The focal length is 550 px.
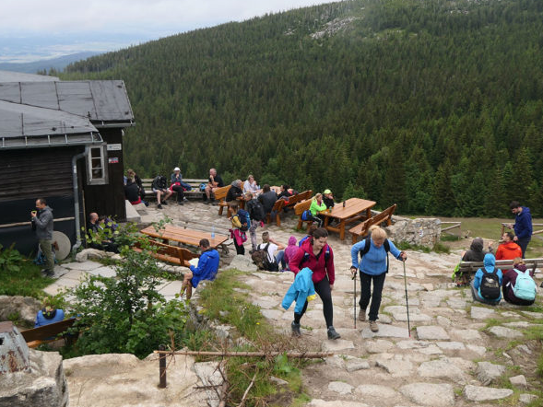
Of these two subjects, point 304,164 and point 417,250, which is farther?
point 304,164

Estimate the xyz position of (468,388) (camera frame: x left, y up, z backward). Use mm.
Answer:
(-2027, -1902, -5707)

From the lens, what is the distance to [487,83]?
56.7 metres

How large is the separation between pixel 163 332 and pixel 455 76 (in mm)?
61029

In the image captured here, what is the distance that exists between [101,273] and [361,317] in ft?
17.9

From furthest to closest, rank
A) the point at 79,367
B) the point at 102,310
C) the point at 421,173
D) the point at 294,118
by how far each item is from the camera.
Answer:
the point at 294,118 → the point at 421,173 → the point at 102,310 → the point at 79,367

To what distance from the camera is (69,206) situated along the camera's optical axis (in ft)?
37.8

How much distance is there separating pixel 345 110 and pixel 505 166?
23.3 metres

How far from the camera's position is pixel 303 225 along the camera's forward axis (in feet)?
52.8

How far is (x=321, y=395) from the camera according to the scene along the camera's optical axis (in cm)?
550

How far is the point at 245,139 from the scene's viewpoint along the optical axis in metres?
47.6

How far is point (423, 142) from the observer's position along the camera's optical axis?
1687 inches

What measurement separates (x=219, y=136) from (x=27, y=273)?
42282mm

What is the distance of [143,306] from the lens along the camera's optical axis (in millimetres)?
7030

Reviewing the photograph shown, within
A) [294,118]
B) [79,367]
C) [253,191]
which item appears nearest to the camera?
[79,367]

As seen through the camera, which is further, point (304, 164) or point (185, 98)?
point (185, 98)

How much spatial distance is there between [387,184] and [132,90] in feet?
142

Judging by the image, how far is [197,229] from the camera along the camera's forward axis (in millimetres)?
15883

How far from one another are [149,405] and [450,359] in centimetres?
348

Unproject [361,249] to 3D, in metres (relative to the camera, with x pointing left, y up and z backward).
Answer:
(-1.16, -0.59, -7.12)

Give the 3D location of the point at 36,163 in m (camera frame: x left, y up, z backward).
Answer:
(4.80, 0.82, -11.04)

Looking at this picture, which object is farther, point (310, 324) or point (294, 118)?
point (294, 118)

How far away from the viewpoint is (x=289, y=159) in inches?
1584
